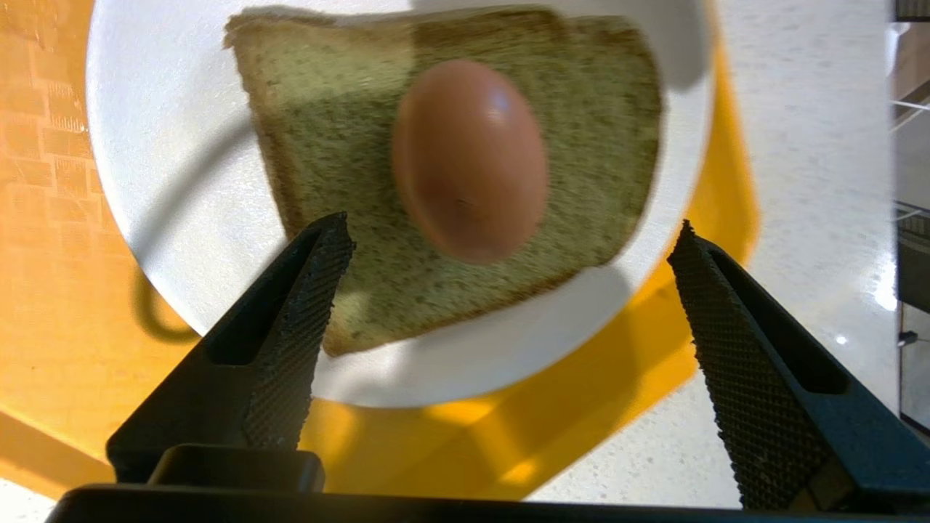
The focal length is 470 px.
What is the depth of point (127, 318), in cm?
16.6
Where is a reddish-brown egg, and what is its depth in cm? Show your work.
Location: (468, 160)
Edges: (444, 61), (494, 261)
Size in the image = sqrt((494 - 444)^2 + (261 - 61)^2) = 206 px
Physical size: about 5.8 cm
Depth = focal length * physical size / size in the image = 470 * 5.8 / 206 = 13.2 cm
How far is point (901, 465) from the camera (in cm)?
6.4
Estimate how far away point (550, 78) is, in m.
0.147
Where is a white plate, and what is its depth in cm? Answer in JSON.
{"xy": [168, 181], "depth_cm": 13.8}
